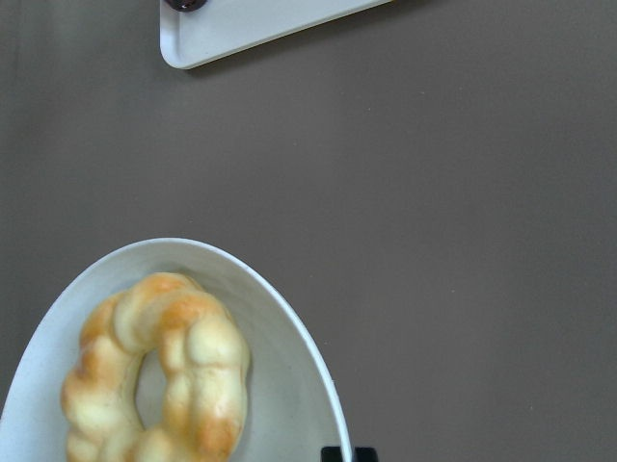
Q: depth from camera for the surface at <332, 355>
Tell me briefly.
A: The surface at <332, 355> lies at roughly 0.344 m from the camera.
Q: depth from camera for the surface at <261, 140>
Tell me briefly.
A: The surface at <261, 140> lies at roughly 0.392 m from the camera.
Q: depth from camera for the surface at <4, 111>
Tell me briefly.
A: The surface at <4, 111> lies at roughly 0.592 m from the camera.
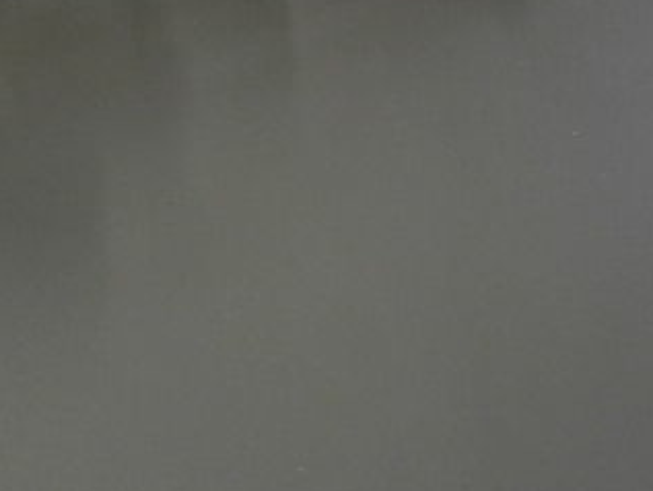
Q: depth from camera for the surface at <328, 236>
Tell me briefly.
A: The surface at <328, 236> lies at roughly 0.452 m from the camera.
Q: depth from camera for the surface at <262, 267>
Tell me briefly.
A: The surface at <262, 267> lies at roughly 0.453 m from the camera.
Q: depth from camera for the surface at <69, 454>
Tell me briefly.
A: The surface at <69, 454> lies at roughly 0.454 m from the camera.
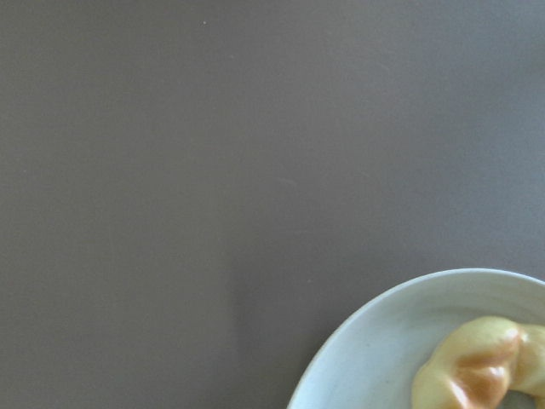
Q: depth from camera for the surface at <358, 339>
Tell me briefly.
A: The surface at <358, 339> lies at roughly 0.192 m from the camera.
Q: depth from camera for the surface at <217, 313>
Tell me briefly.
A: The surface at <217, 313> lies at roughly 0.200 m from the camera.
Q: depth from camera for the surface at <484, 300>
Tell me briefly.
A: The surface at <484, 300> lies at roughly 0.202 m from the camera.
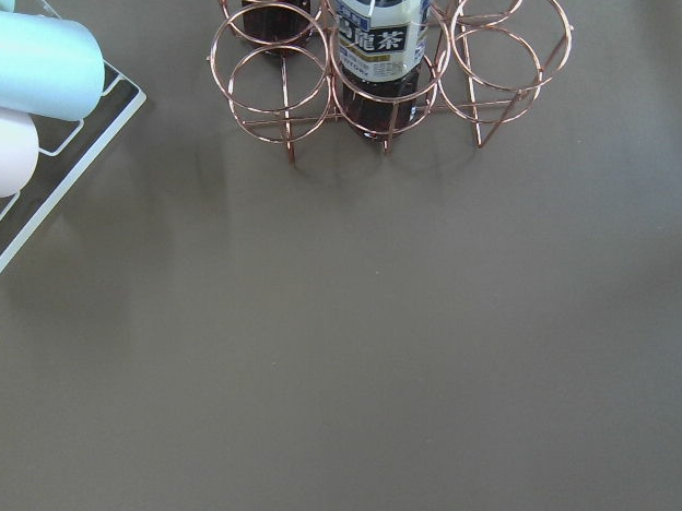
Q: depth from camera for the surface at <313, 460>
Tell me briefly.
A: The surface at <313, 460> lies at roughly 0.437 m from the camera.
Q: depth from camera for the surface at <410, 22>
Tell me briefly.
A: The surface at <410, 22> lies at roughly 0.319 m from the camera.
Q: depth from camera for the surface at <224, 173>
Tell me briefly.
A: The surface at <224, 173> lies at roughly 0.474 m from the camera.
